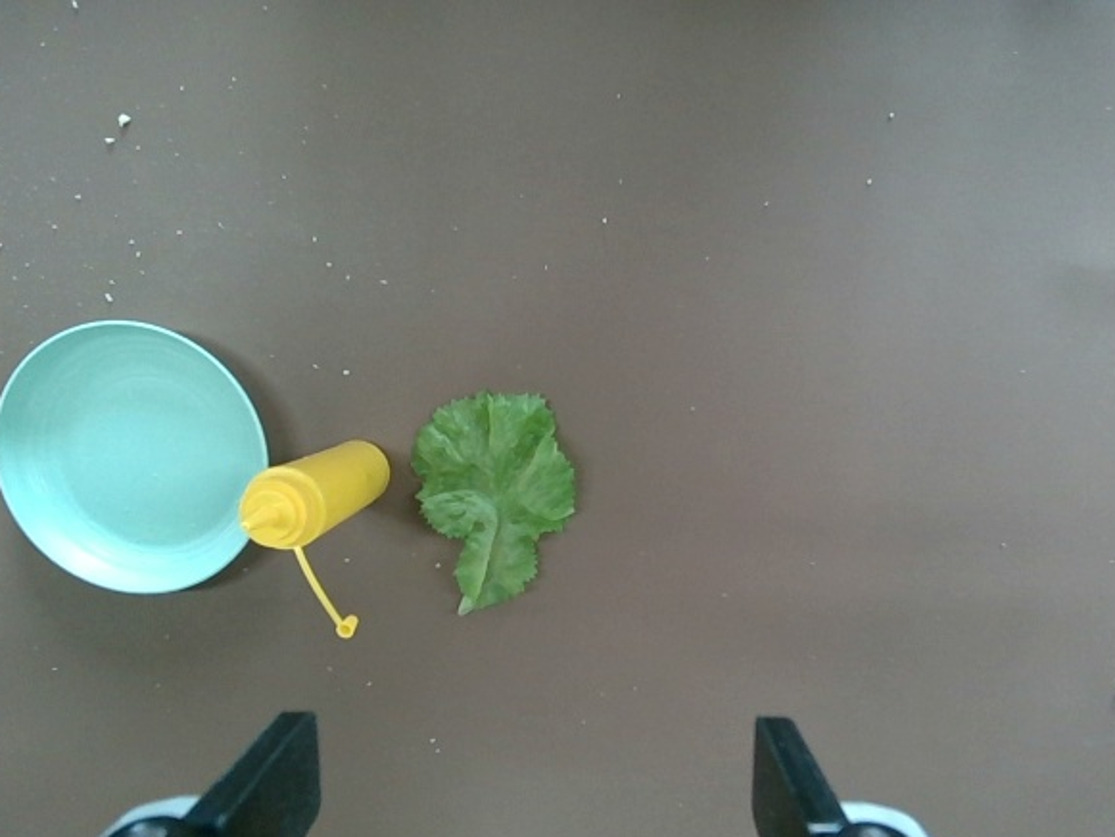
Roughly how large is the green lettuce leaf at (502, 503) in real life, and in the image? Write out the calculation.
Real span ≈ 14.1 cm
Edge pixels: (464, 400), (530, 578)
Span in the image = √((530 - 464)² + (578 - 400)²) = 190 px
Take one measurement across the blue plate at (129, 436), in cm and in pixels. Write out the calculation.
Real span ≈ 19.4 cm
Edge pixels: (93, 582), (160, 330)
Span in the image = √((160 - 93)² + (582 - 330)²) = 261 px
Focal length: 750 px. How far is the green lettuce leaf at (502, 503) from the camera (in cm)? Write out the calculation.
Depth = focal length × real span / span in the image = 750 × 14.1 / 190 = 55.7 cm
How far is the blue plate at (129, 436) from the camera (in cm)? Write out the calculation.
Depth = focal length × real span / span in the image = 750 × 19.4 / 261 = 55.7 cm
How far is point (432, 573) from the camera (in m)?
0.566
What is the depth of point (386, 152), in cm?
51.5
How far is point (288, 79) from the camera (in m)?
0.508
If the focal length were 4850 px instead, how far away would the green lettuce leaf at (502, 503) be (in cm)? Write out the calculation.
Depth = focal length × real span / span in the image = 4850 × 14.1 / 190 = 359.9 cm
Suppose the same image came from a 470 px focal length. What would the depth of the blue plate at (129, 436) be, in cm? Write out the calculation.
Depth = focal length × real span / span in the image = 470 × 19.4 / 261 = 34.9 cm
